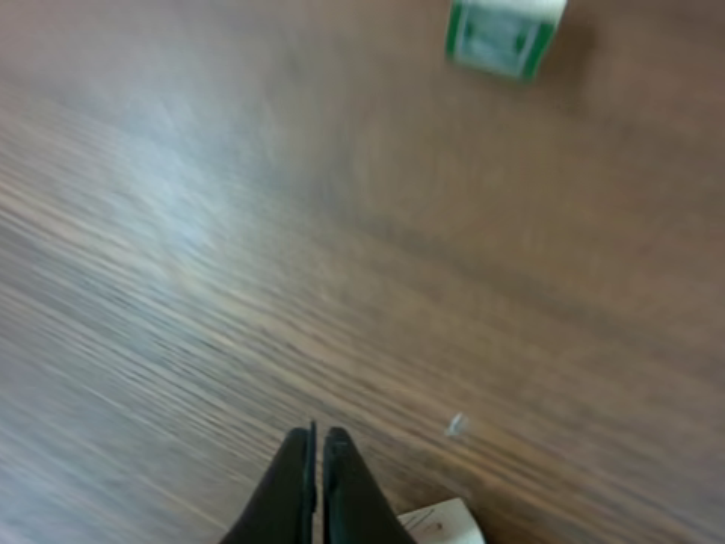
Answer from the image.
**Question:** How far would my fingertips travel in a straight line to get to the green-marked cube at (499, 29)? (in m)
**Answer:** 0.129

